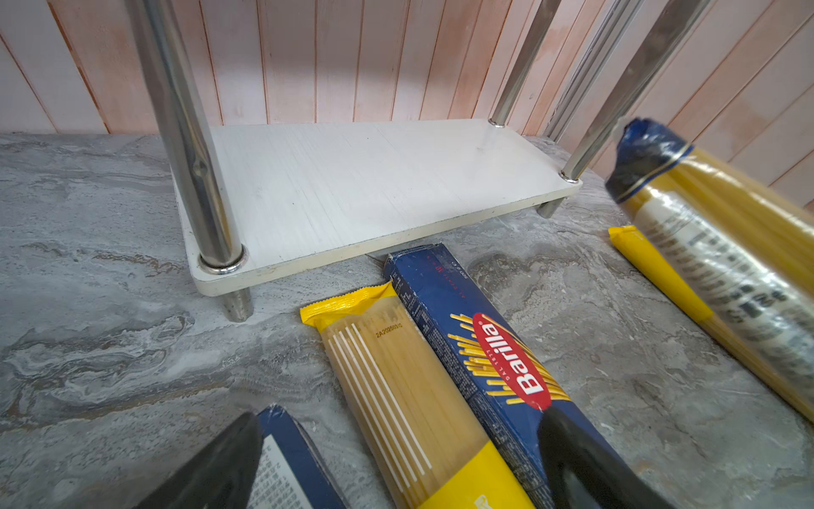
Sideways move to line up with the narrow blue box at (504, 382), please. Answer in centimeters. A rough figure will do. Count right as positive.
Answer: 8
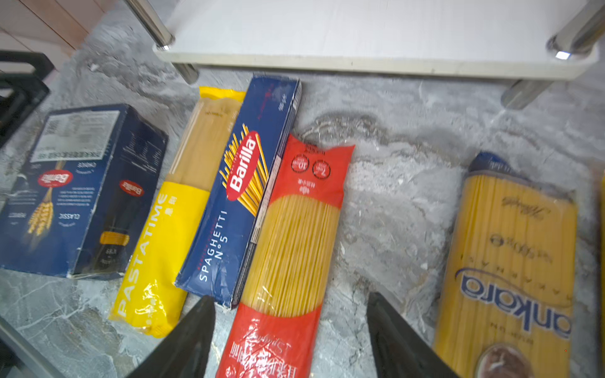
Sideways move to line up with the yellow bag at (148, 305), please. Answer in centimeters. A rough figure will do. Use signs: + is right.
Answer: -14
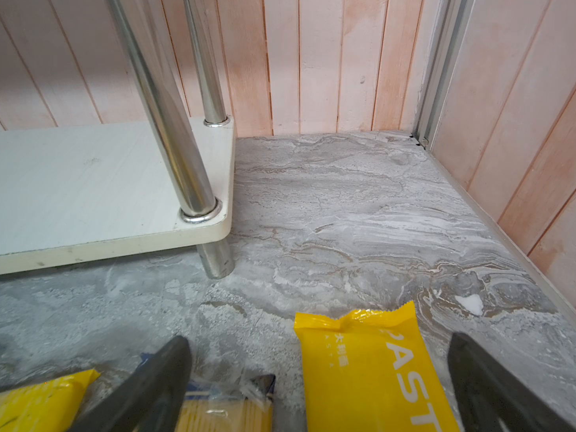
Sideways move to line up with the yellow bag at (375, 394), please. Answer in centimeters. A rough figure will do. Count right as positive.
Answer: 3
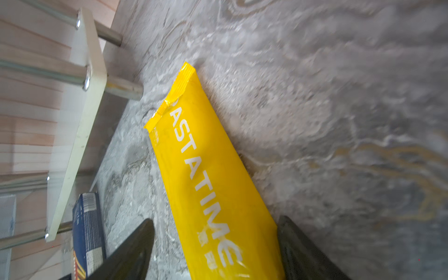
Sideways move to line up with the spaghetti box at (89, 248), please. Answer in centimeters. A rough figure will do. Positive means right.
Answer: -22
